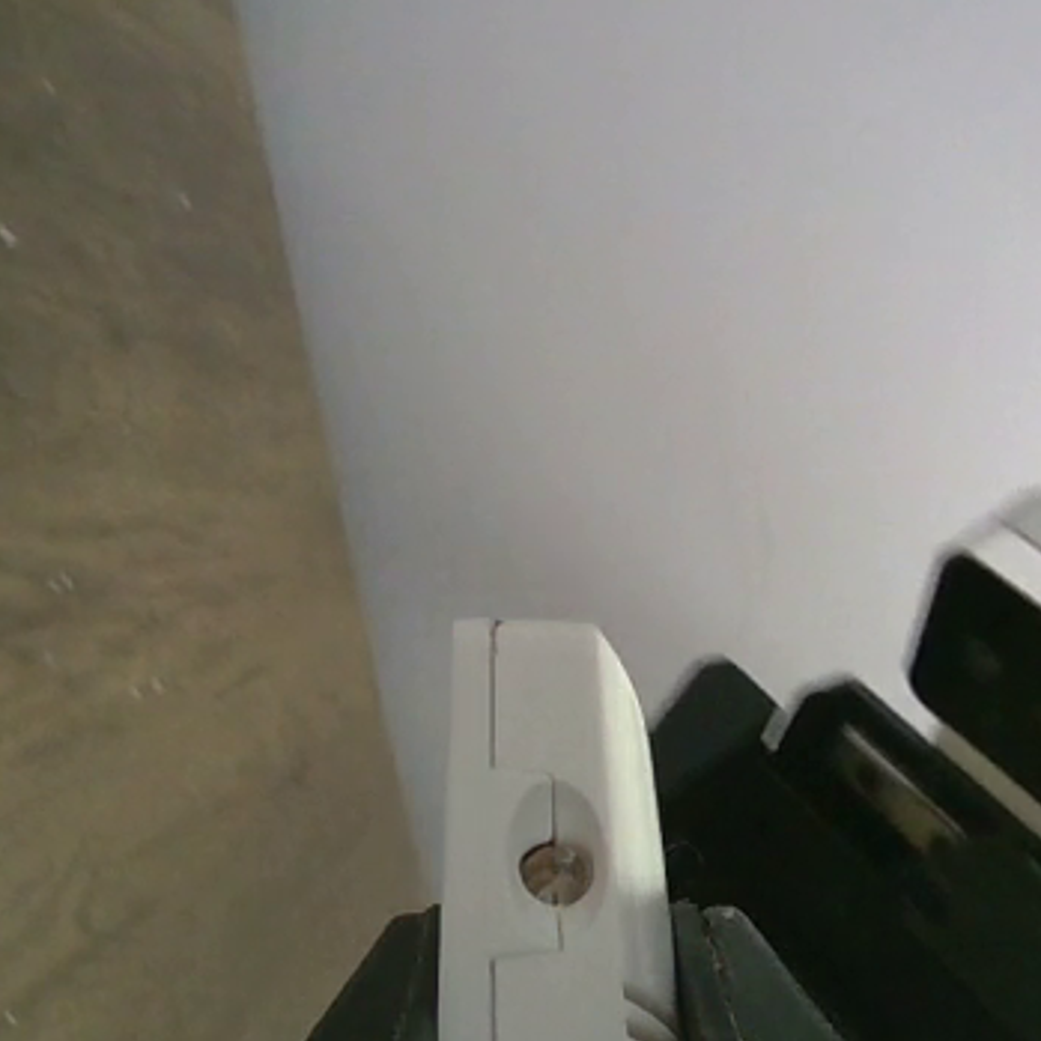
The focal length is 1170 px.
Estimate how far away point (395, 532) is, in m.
0.767
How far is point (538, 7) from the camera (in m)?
0.730
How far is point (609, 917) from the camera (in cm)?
8.0
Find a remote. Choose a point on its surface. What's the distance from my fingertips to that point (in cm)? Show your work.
Where the fingertips would meet: pixel (565, 982), depth ≈ 9.5 cm
Remote: pixel (547, 785), depth ≈ 8.7 cm
Forward = object depth - fingertip depth = 8.7 - 9.5 = -0.8 cm
Right of the fingertips ≈ -0.1 cm
Down from the fingertips ≈ -1.8 cm
Total distance = sqrt(forward^2 + right^2 + down^2) = sqrt((-0.8)^2 + (-0.1)^2 + (-1.8)^2) = 2.0 cm
